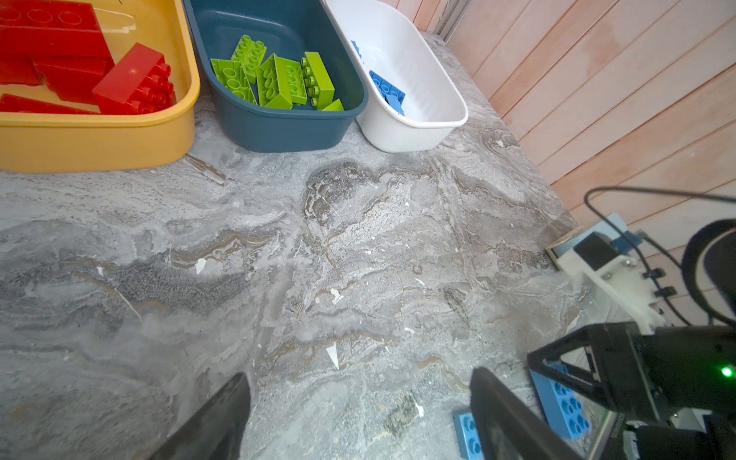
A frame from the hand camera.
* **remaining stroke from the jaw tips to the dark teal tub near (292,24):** 40.1 cm
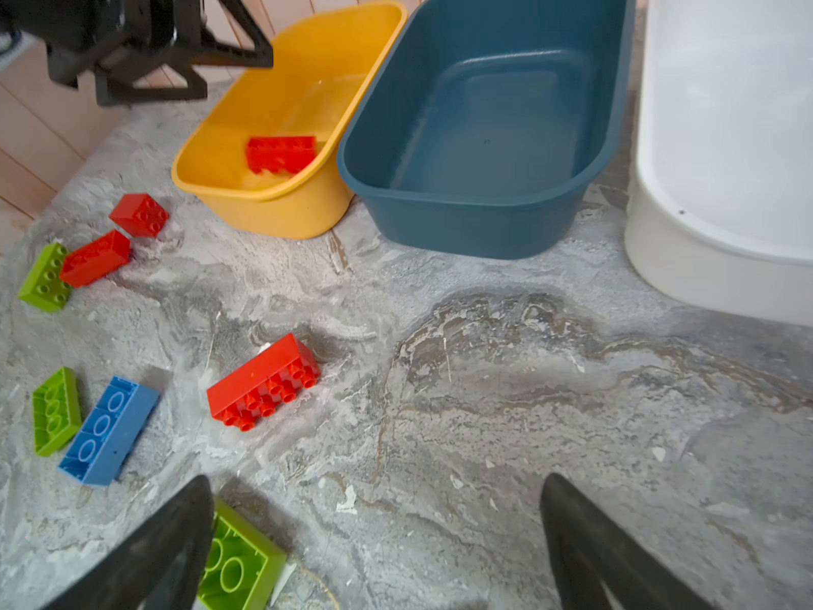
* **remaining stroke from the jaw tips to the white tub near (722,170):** 17.0 cm
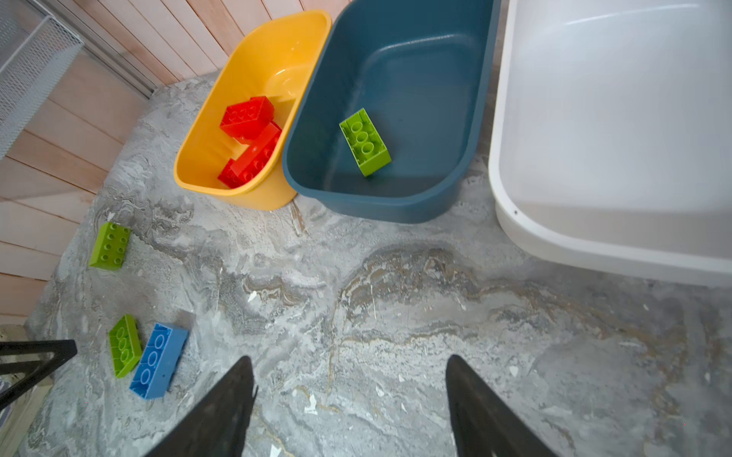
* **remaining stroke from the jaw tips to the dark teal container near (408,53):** 31.6 cm
